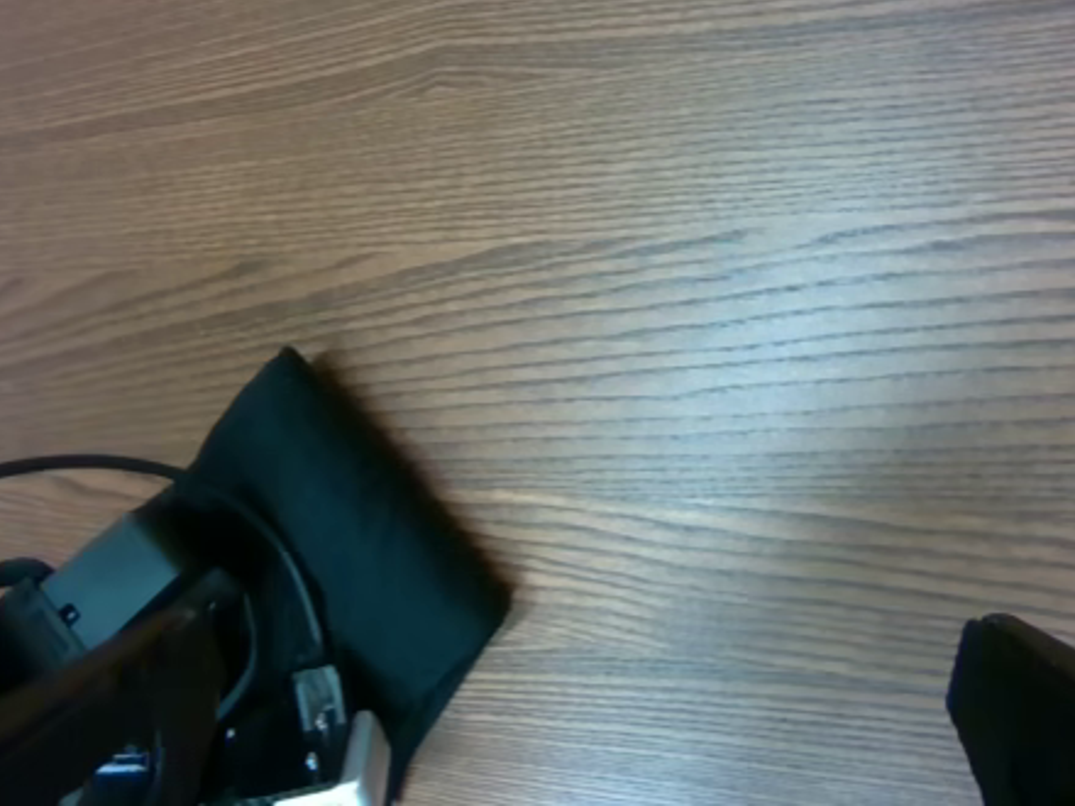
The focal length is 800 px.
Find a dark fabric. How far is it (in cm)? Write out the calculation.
Pixel: (301, 455)
Edge pixels: (253, 379), (452, 692)
Apparent span = √((452 − 253)² + (692 − 379)²) = 371 px
Real span ≈ 18.1 cm
Distance from the camera = focal length × real span ÷ apparent span = 800 × 18.1 ÷ 371 = 39.0 cm
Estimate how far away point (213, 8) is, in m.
0.45
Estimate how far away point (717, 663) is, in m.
0.35
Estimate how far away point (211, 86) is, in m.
0.45
